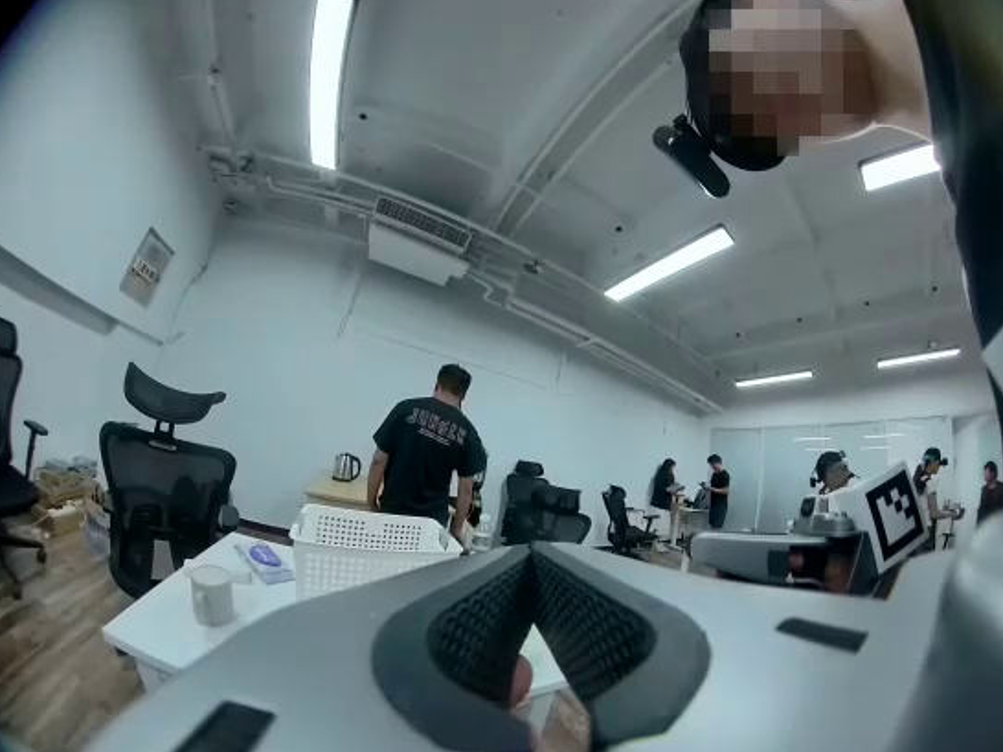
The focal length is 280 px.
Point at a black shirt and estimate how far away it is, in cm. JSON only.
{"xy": [425, 453], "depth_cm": 127.9}
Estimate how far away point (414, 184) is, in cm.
217.5
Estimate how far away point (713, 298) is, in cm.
341.0
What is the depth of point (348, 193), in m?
2.042
